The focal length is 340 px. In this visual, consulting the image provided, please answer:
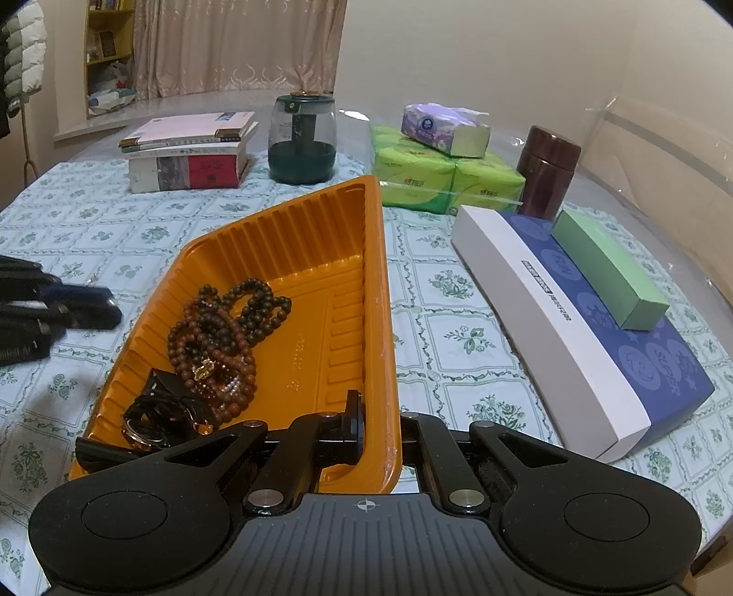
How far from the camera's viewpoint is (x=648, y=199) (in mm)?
929

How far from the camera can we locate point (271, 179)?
559 millimetres

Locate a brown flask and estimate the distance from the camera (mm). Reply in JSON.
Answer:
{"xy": [545, 174], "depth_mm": 523}

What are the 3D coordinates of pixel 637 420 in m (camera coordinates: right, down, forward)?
(0.221, 0.084, 0.203)

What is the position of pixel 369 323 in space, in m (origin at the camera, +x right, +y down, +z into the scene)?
(0.001, 0.002, 0.135)

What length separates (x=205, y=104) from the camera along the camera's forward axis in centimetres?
126.2

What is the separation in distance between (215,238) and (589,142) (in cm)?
171.2

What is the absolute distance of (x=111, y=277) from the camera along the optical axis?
0.323 m

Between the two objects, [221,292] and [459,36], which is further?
[459,36]

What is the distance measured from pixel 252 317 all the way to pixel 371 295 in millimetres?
139

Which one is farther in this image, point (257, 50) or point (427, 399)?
point (257, 50)

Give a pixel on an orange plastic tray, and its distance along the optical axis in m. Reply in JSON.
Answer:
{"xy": [380, 294], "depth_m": 0.147}

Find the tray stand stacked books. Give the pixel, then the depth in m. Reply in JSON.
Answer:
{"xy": [188, 151], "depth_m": 0.461}

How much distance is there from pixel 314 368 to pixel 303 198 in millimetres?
140

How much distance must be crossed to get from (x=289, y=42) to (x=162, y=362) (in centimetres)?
205.3

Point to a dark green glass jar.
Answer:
(303,142)

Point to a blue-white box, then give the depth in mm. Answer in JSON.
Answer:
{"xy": [587, 339], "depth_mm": 267}

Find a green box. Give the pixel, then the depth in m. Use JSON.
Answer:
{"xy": [605, 271], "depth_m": 0.324}

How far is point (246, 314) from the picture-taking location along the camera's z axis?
0.255 meters

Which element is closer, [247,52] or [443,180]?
[443,180]

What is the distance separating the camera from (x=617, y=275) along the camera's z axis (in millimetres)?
305

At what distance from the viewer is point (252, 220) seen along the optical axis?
0.270 m

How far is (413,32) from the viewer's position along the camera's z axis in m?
0.958
